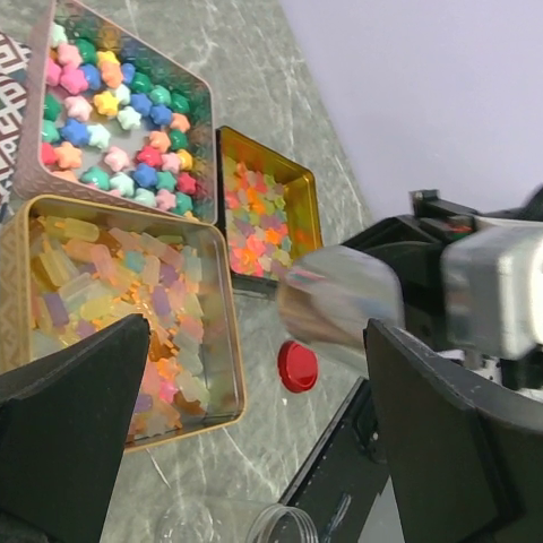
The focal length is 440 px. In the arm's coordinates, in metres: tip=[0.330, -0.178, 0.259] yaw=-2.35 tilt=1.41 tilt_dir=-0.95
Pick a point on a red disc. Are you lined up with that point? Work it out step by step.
Red disc: at (295, 361)
Where the gripper would land if lowered vertically: (4, 403)
Gap right in the picture ≈ 0.304 m
Gap up in the picture ≈ 0.091 m
Picture right, in the arm's axes = (cos(yaw), sin(yaw)) = (cos(-2.35), sin(-2.35)) = (-0.703, -0.711)
Picture up, in the arm's axes = (-sin(yaw), cos(yaw)) = (0.711, -0.703)
Move = gap right * picture right + gap up * picture up = 0.304 * (-0.703, -0.711) + 0.091 * (0.711, -0.703) = (-0.149, -0.280) m
Goal = tip + move = (0.330, -0.178) + (-0.149, -0.280) = (0.181, -0.458) m
Length of the move = sqrt((-0.149)^2 + (-0.280)^2) = 0.317 m
Lined up (within 0.02 m)? 0.317 >= 0.02, so no
